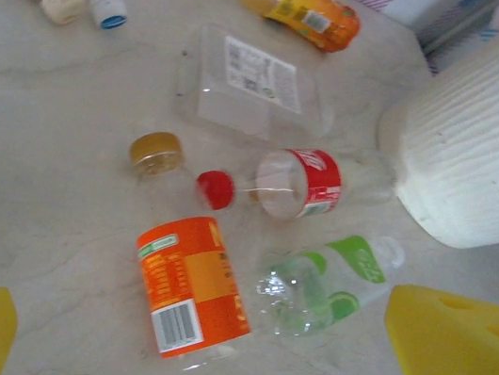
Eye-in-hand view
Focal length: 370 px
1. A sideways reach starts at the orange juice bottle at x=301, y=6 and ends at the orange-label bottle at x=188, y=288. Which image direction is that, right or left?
left
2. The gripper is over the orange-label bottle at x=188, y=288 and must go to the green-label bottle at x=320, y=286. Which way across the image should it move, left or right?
right
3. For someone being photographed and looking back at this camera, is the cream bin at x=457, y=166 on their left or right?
left
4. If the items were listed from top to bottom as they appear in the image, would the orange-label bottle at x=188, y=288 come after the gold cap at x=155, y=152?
yes
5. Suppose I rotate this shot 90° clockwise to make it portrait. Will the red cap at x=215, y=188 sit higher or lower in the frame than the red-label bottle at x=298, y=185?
higher
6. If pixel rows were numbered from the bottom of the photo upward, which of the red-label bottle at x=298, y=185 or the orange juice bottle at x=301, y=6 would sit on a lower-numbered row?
the red-label bottle
